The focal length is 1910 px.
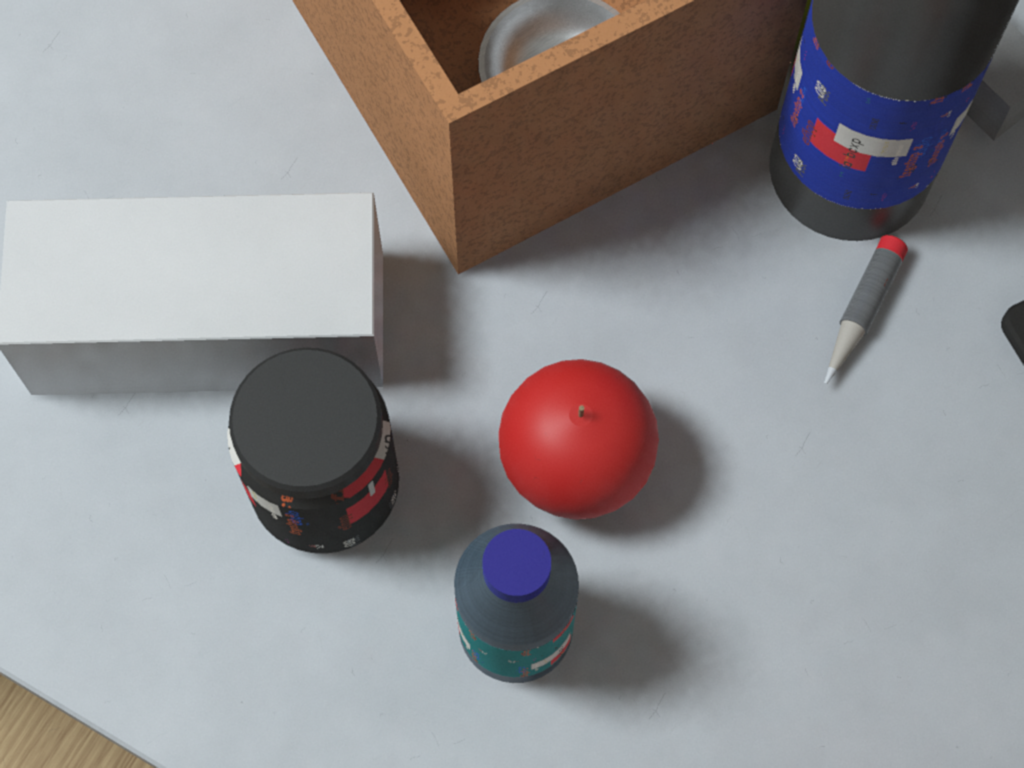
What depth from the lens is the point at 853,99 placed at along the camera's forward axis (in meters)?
0.891

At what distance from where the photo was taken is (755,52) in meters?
0.966

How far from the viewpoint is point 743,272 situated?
3.334 ft

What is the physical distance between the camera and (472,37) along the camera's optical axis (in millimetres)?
1062

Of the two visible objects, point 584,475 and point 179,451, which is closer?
point 584,475

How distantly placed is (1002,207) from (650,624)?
300 millimetres

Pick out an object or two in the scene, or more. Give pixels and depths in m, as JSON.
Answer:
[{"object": "bottle", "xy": [516, 602], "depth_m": 0.840}, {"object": "box", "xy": [186, 289], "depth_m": 0.933}]

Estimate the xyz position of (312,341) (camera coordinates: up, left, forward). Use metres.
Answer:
(0.021, 0.097, 0.930)

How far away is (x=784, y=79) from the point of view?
101.8 centimetres

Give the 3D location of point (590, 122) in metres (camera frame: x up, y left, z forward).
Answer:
(0.128, -0.038, 0.935)

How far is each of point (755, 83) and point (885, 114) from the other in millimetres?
124

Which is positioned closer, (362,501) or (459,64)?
(362,501)

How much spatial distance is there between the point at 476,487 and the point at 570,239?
0.482 feet

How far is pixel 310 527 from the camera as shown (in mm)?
912

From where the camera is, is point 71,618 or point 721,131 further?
point 721,131

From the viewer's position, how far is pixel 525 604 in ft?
2.770

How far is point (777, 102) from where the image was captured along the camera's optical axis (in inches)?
40.98

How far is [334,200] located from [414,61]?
10.8 centimetres
